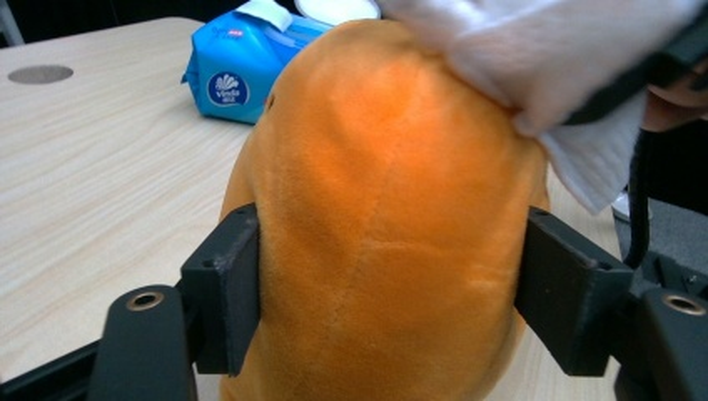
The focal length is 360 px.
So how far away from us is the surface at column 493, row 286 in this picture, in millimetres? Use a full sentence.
From where the picture was taken, the surface at column 493, row 286 is about 76mm away.
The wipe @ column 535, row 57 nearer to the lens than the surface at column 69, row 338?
yes
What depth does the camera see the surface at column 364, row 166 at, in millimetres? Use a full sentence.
The surface at column 364, row 166 sits 73mm from the camera.
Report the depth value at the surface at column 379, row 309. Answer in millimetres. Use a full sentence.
Relative to the camera, the surface at column 379, row 309 sits at a depth of 72mm.
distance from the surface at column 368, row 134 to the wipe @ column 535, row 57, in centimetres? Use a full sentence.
Measured in 3D, the distance from the surface at column 368, row 134 to the wipe @ column 535, row 57 is 4.4cm.
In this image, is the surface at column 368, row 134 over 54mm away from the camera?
yes
